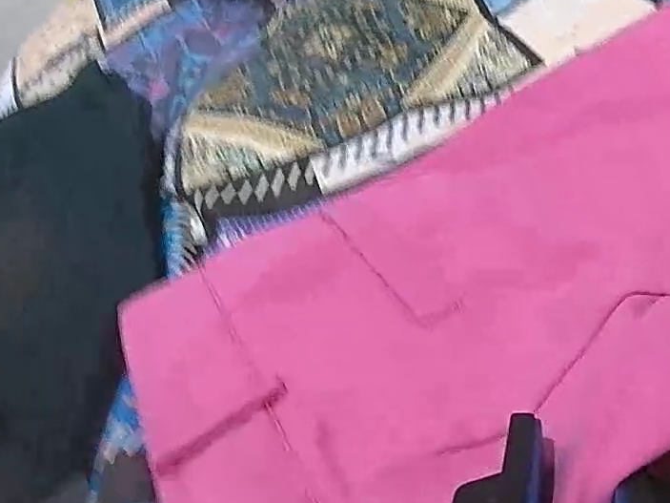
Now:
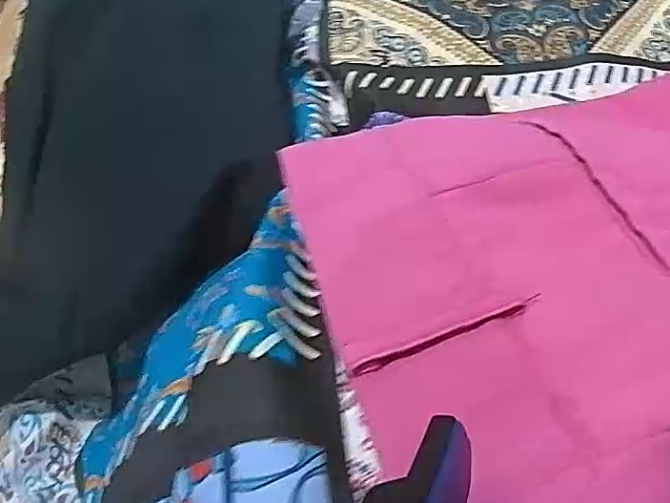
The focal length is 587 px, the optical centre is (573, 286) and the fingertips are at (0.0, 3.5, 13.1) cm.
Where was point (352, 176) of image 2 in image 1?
[168, 311]
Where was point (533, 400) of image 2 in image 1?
[295, 466]
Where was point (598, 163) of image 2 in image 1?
[370, 235]
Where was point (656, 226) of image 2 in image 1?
[412, 282]
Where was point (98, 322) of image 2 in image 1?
[60, 454]
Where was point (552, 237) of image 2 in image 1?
[322, 318]
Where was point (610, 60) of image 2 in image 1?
[421, 108]
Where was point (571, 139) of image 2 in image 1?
[345, 221]
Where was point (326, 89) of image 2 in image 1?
[187, 212]
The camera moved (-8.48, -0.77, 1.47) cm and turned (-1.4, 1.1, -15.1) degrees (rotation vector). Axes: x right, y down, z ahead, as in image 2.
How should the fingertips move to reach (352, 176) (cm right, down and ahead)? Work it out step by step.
Match in image 1: (168, 311)
Lens distortion: too large to triangulate
Depth by eye ≈ 18.0 cm
Right of the camera ≈ -7.2 cm
Down from the camera ≈ -3.6 cm
Offset = (right, down, depth) − fingertips = (-7.2, -3.6, 18.0) − (0.0, 3.5, 13.1) = (-7.2, -7.1, 4.9) cm
Would closing now pinch that exact spot? no
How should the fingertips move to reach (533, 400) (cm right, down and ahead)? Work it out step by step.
Match in image 1: (295, 466)
Lens distortion: too large to triangulate
Depth by eye ≈ 13.0 cm
Right of the camera = (x − centre x) × depth / focal length = (533 − 573) × 13.0 / 587 = -0.9 cm
Down from the camera = (y − centre y) × depth / focal length = (400 − 286) × 13.0 / 587 = 2.5 cm
Offset = (right, down, depth) − fingertips = (-0.9, 2.5, 13.0) − (0.0, 3.5, 13.1) = (-0.9, -1.0, -0.1) cm
Would closing now pinch that exact spot? yes
